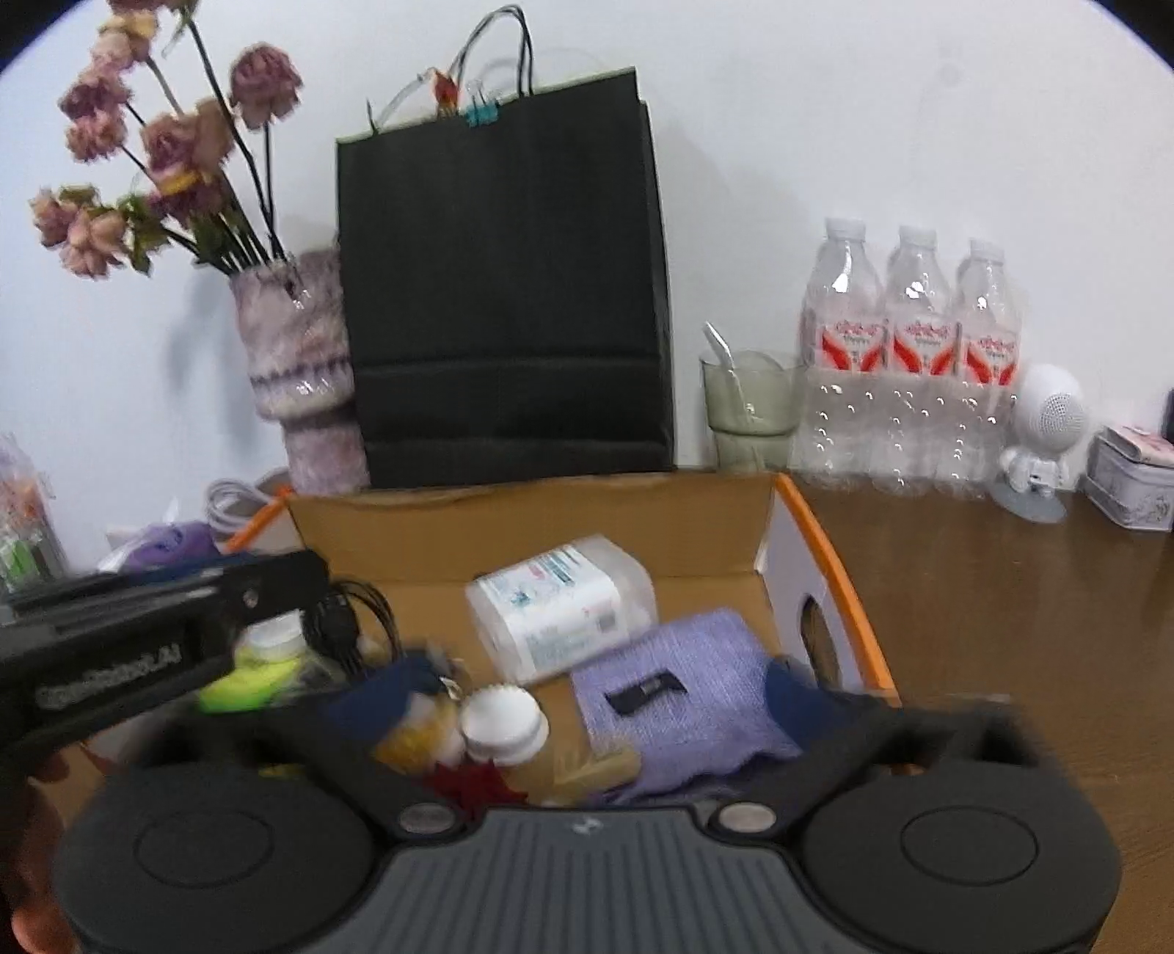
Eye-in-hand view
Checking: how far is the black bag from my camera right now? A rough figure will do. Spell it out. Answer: thirty-five centimetres
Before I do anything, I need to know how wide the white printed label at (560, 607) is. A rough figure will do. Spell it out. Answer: five centimetres
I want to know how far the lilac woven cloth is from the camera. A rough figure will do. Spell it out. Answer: twenty-three centimetres
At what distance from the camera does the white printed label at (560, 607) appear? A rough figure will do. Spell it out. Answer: twenty-five centimetres
